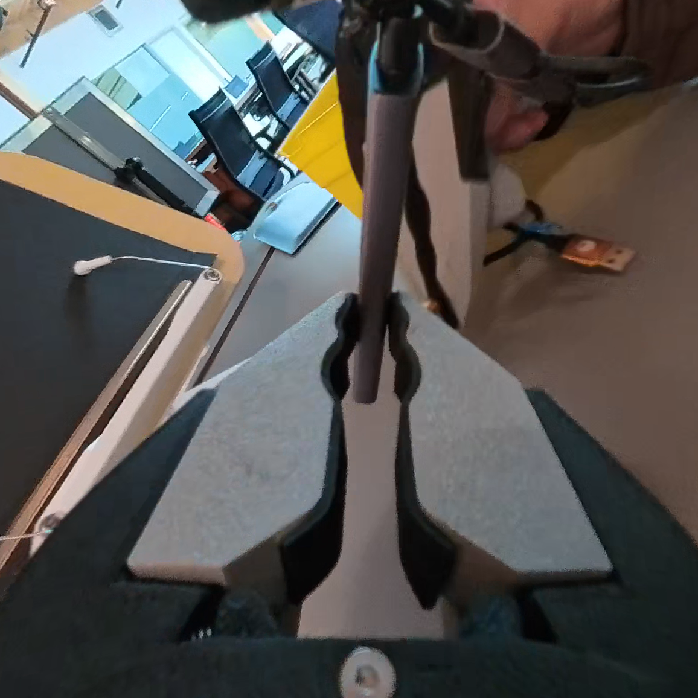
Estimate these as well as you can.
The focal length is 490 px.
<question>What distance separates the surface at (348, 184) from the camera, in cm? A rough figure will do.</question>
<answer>45 centimetres</answer>
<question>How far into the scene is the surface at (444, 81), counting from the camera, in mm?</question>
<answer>191 millimetres</answer>
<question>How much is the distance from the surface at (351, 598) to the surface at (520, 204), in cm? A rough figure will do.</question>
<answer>20 centimetres</answer>
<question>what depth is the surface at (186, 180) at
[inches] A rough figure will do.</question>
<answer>39 inches</answer>
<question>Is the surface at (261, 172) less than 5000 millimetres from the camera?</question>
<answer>yes</answer>
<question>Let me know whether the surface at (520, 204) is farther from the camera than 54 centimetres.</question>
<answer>no</answer>
